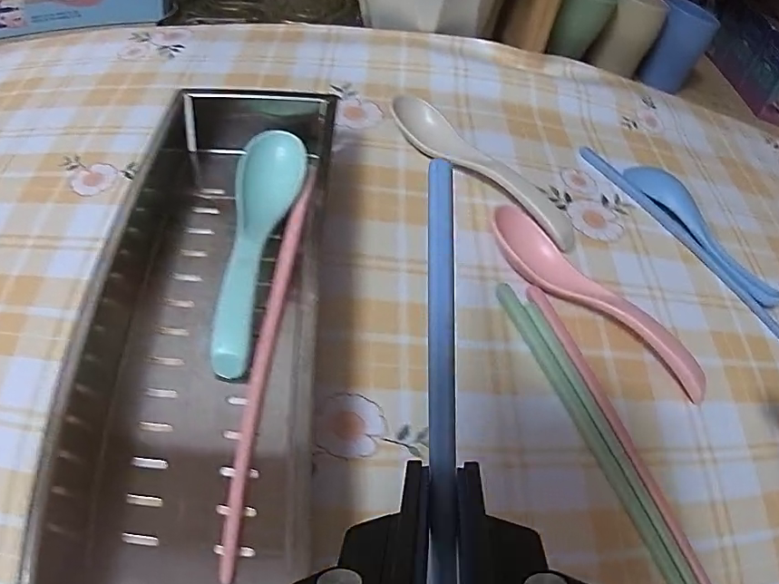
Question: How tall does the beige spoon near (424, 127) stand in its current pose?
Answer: Around 0.8 inches.

